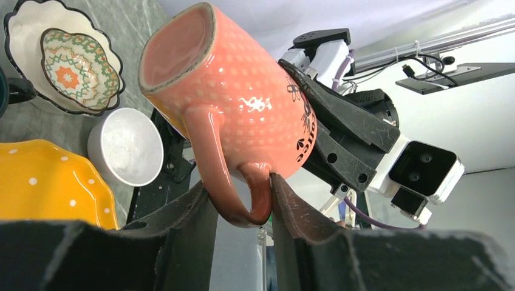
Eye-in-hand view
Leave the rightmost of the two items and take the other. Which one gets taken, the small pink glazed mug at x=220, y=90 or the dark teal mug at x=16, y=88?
the dark teal mug
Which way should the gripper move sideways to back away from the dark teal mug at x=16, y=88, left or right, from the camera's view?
right
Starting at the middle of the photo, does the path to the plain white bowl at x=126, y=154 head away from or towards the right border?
away from
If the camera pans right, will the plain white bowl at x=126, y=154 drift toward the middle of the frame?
no
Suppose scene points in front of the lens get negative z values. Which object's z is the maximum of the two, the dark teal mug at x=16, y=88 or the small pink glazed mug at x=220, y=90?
the small pink glazed mug
